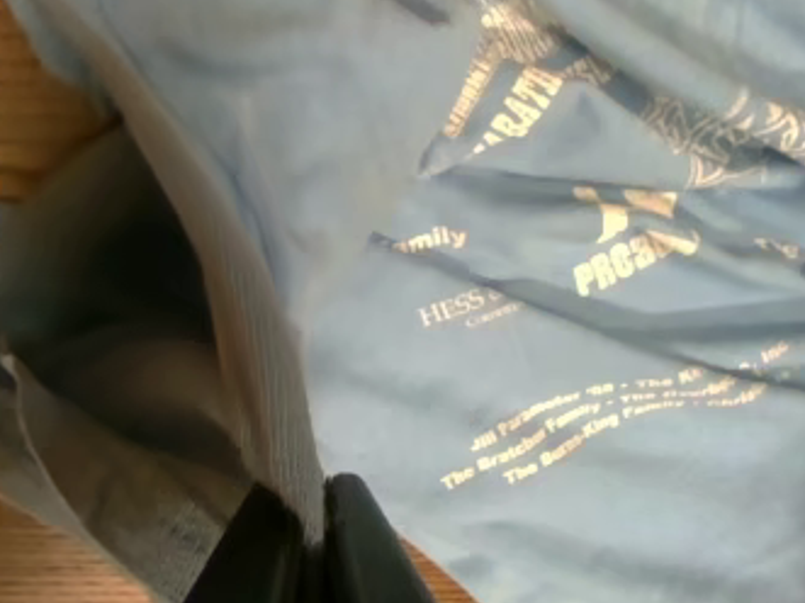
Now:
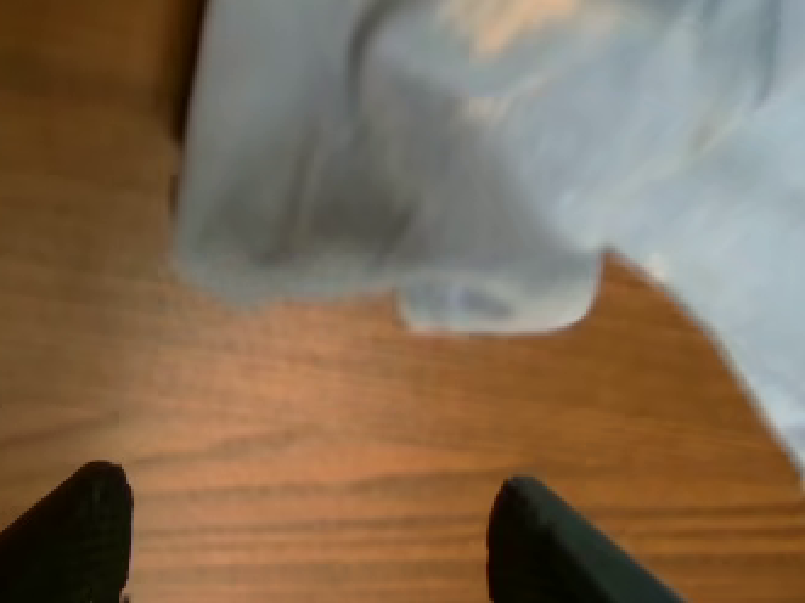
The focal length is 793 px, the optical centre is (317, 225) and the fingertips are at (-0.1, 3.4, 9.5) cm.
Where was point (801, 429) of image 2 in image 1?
[458, 564]
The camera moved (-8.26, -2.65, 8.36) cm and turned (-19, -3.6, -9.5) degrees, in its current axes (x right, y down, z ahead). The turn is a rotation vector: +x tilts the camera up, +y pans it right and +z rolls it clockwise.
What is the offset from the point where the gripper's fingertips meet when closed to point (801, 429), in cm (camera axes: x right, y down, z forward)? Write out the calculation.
In image 1: (458, 564)
Lens distortion: small
Corrected for the turn = (458, 564) rotated by (19, 3.6, 9.5) degrees = (463, 306)
Parallax in x = 463 - 801 = -338 px
Pixels from centre = 463 - 317 = 146 px
Depth = (focal length * move right - pixels from centre * move ahead) / parallax = (793 * (-8.26) - 146 * 8.36) / (-338) = (-6550.18 - 1220.56) / (-338) = -7770.74 / (-338) = 23.0 cm
Right of the camera: about 14.2 cm
Down from the camera: about 6.0 cm
Offset = (right, down, depth) - fingertips = (14.2, 6.0, 23.0) - (-0.1, 3.4, 9.5) = (14.3, 2.6, 13.5) cm
Would the fingertips close on that exact spot? no
